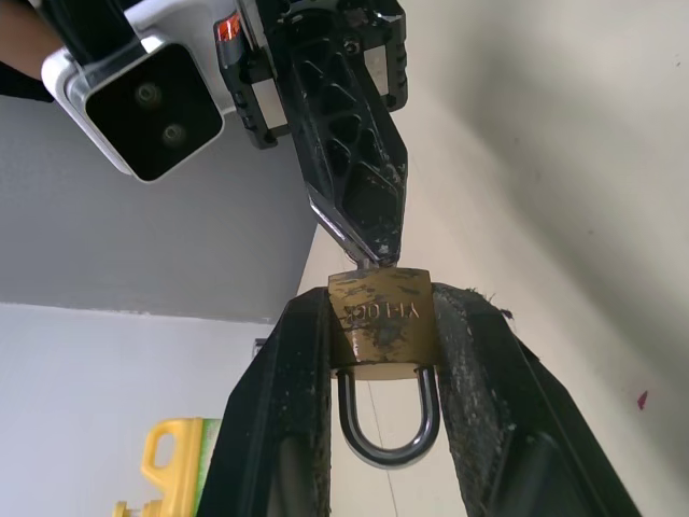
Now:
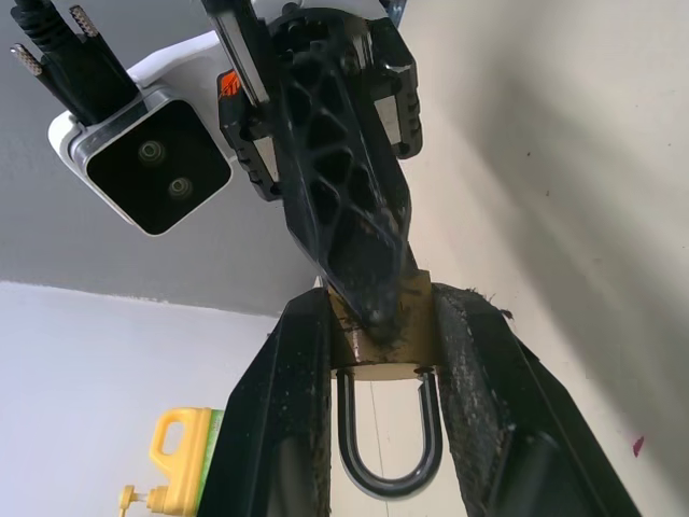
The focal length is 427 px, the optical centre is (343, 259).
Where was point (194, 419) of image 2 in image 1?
[186, 430]
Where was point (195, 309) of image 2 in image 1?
[179, 319]
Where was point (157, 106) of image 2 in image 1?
moved
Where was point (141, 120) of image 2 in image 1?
moved
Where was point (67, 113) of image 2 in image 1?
moved
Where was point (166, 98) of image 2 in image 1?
moved
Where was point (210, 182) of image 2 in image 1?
moved
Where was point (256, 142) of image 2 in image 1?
moved
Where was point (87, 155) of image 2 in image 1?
moved
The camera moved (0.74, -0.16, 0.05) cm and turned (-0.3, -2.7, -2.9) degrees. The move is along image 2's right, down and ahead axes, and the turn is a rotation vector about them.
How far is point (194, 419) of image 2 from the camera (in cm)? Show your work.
In image 1: (186, 430)
Lens distortion: small
Without the rotation = (186, 430) rotated by (0.3, 2.7, 2.9) degrees = (201, 417)
Parallax in x = 201 - 194 = 7 px, too small to triangulate
Depth by eye ≈ 55.3 cm
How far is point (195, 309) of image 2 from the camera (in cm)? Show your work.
In image 1: (179, 319)
Lens distortion: small
Without the rotation = (179, 319) rotated by (0.3, 2.7, 2.9) degrees = (199, 308)
Parallax in x = 199 - 195 = 4 px, too small to triangulate
Depth by eye ≈ 86.4 cm
